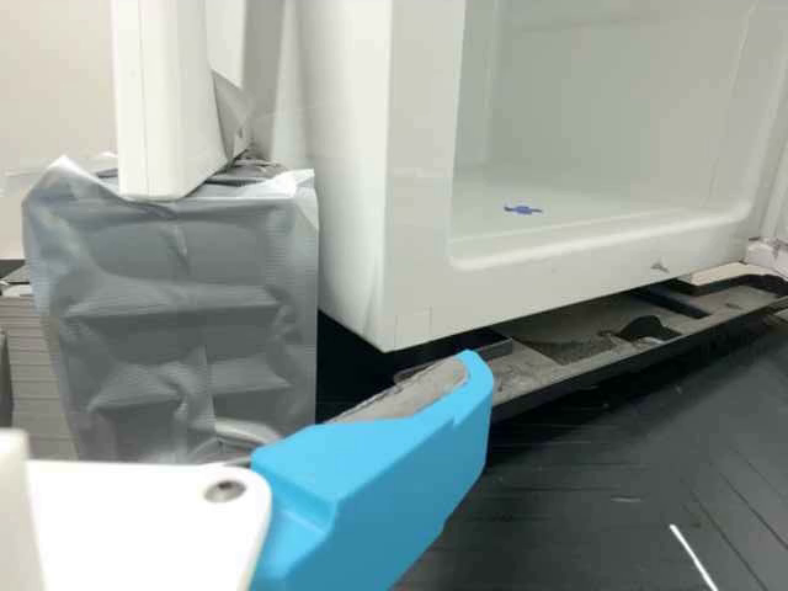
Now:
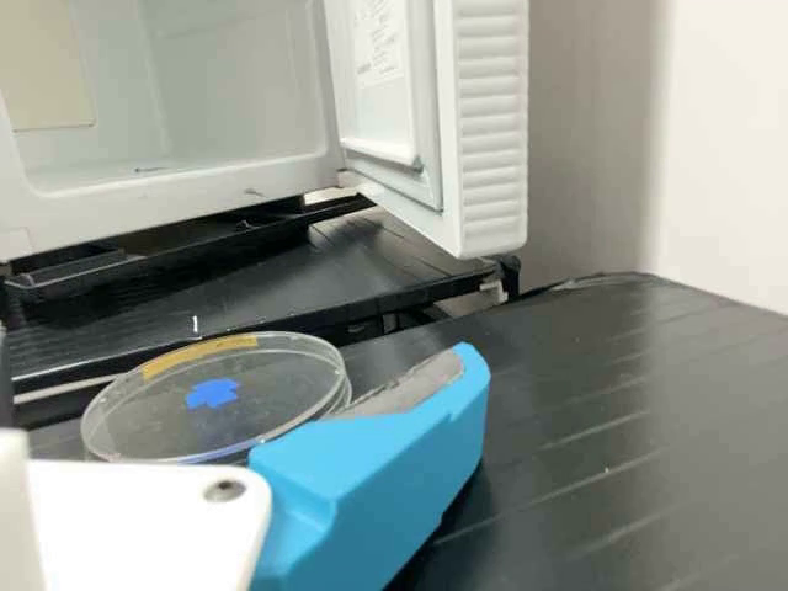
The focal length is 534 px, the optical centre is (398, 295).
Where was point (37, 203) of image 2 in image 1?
[451, 276]
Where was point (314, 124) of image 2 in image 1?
[740, 174]
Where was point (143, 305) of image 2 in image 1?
[556, 449]
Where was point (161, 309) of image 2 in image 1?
[597, 474]
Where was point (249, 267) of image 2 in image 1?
[669, 394]
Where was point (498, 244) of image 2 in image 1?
out of view
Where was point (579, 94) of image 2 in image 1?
out of view
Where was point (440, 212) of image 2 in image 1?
out of view
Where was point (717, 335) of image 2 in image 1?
out of view
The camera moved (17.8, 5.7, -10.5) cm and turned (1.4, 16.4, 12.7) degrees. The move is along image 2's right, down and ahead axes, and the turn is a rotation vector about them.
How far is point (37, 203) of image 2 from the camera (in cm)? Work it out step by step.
In image 1: (451, 276)
Lens distortion: small
With the camera's turn undone = (451, 276) rotated by (-1.4, -16.4, -12.7) degrees = (294, 295)
Parallax in x = 294 - 37 = 257 px
Pixels from centre = 294 - 398 = -104 px
Depth = (focal length · move right - pixels from centre · move ahead) / parallax = (534 · 17.8 - (-104) · (-10.5)) / 257 = (9505.2 - 1092) / 257 = 8413.2 / 257 = 32.7 cm
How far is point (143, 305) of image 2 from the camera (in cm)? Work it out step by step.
In image 1: (556, 449)
Lens distortion: small
With the camera's turn undone = (556, 449) rotated by (-1.4, -16.4, -12.7) degrees = (430, 435)
Parallax in x = 430 - 143 = 287 px
Pixels from centre = 430 - 398 = 32 px
Depth = (focal length · move right - pixels from centre · move ahead) / parallax = (534 · 17.8 - 32 · (-10.5)) / 287 = (9505.2 - (-336)) / 287 = 9841.2 / 287 = 34.3 cm
